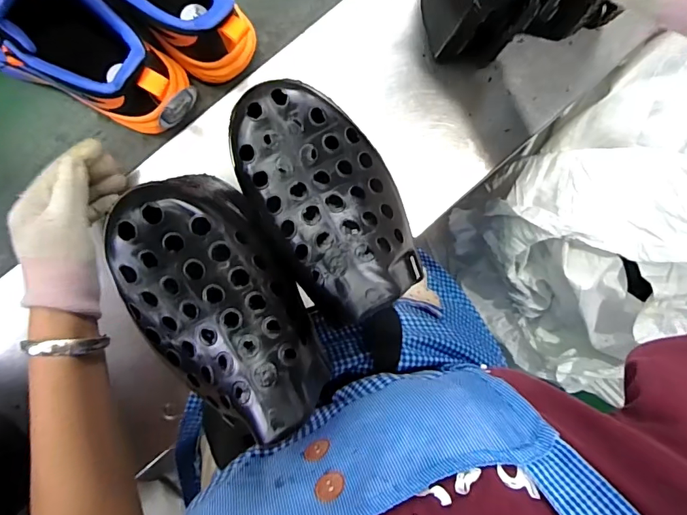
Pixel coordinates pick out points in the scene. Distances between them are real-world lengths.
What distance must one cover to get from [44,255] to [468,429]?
330mm

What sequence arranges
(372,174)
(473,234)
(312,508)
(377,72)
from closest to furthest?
(312,508), (372,174), (377,72), (473,234)

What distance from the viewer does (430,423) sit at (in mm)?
239

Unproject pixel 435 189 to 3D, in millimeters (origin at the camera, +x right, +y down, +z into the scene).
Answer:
(102, -75, 491)

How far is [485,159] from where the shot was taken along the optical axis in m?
0.489

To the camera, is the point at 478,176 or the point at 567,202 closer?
the point at 478,176

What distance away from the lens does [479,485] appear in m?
0.207

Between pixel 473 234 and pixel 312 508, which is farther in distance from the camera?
pixel 473 234

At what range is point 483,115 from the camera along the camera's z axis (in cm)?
48.3

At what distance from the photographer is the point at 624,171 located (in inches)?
22.58

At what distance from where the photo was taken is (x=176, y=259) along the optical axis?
0.220 m

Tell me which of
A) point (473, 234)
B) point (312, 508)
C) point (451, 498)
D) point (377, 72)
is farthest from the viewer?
point (473, 234)

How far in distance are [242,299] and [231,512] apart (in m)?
0.122

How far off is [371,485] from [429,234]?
2.590 feet

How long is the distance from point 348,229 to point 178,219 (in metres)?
0.087

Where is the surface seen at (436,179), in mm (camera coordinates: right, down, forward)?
(102, -86, 491)

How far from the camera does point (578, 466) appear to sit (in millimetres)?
200

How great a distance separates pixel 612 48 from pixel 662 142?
197 millimetres

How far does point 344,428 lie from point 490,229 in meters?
0.500

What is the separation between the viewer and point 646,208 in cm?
57.6

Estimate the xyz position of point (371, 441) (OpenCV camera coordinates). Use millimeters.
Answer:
(16, 103, 249)

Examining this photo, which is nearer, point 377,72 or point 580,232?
point 377,72

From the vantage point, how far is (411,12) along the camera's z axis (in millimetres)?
464
